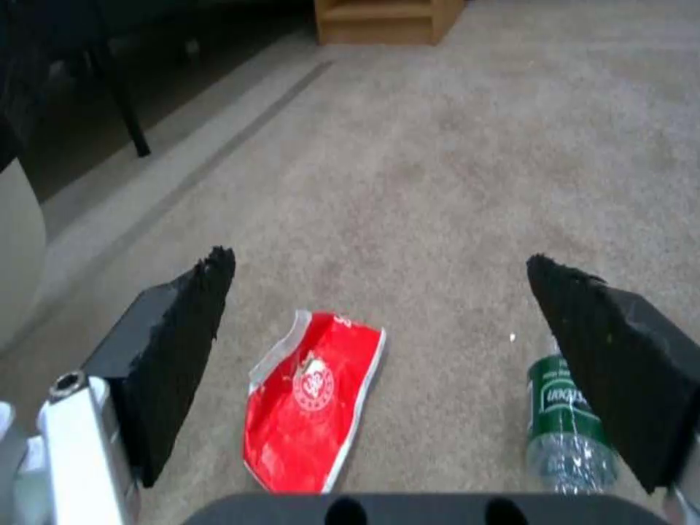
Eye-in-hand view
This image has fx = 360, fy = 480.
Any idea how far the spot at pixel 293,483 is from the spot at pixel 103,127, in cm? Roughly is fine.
~104 centimeters
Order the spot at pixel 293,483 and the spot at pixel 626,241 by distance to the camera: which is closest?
the spot at pixel 293,483
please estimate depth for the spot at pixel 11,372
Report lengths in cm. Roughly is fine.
~44 centimeters
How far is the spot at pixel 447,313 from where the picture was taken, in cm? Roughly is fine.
~40 centimeters
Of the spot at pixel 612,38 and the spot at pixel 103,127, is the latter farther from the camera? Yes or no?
yes
